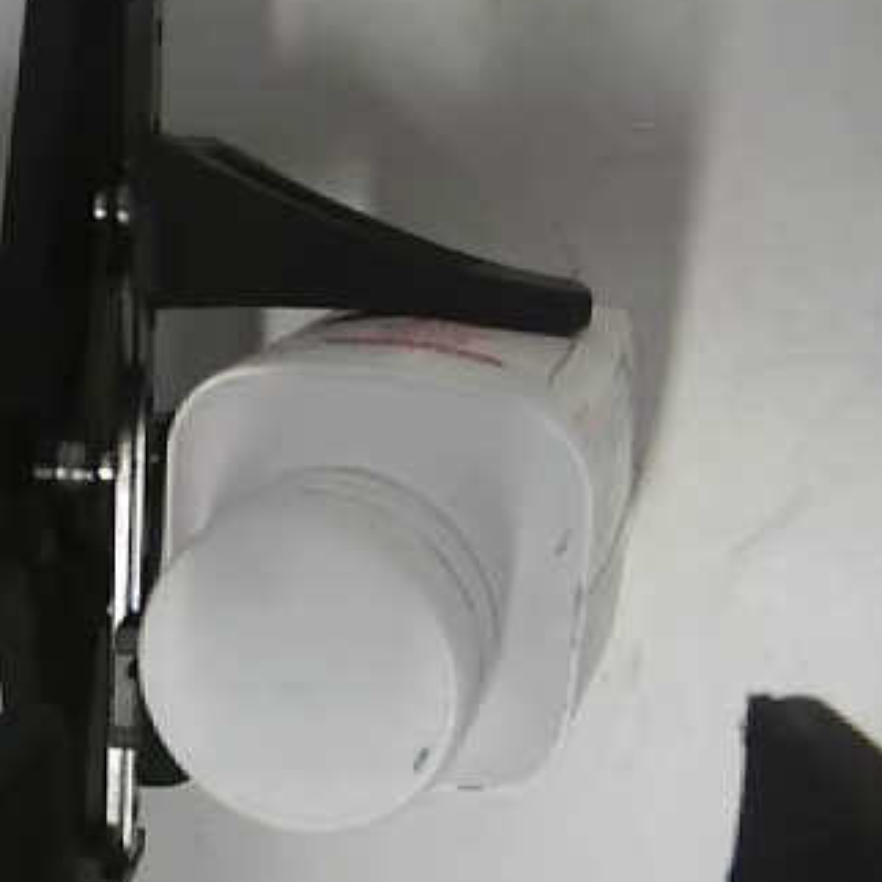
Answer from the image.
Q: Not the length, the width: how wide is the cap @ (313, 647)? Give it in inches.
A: About 1.7 inches, judging by the image.
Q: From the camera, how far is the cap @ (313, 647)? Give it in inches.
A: Approximately 6.1 inches.
